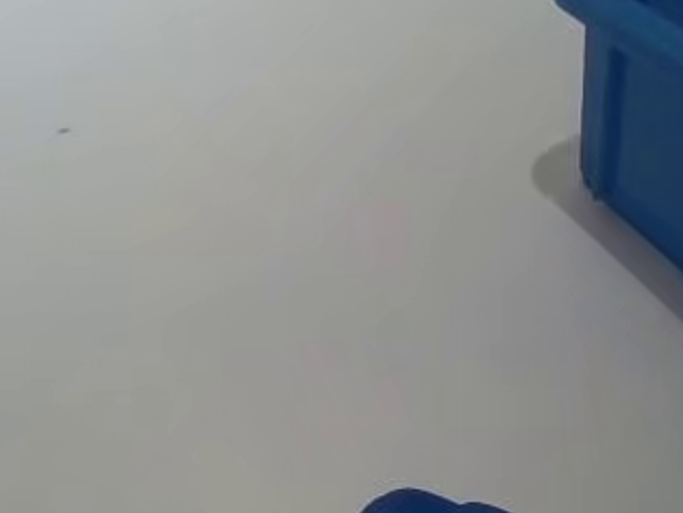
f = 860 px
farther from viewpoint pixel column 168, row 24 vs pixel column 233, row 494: pixel column 168, row 24
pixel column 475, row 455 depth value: 21.3 centimetres
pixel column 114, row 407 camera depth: 23.2 centimetres
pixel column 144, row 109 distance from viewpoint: 31.8 centimetres
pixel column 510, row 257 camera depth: 25.7 centimetres
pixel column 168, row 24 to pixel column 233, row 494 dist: 21.6 centimetres
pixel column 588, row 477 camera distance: 20.5 centimetres
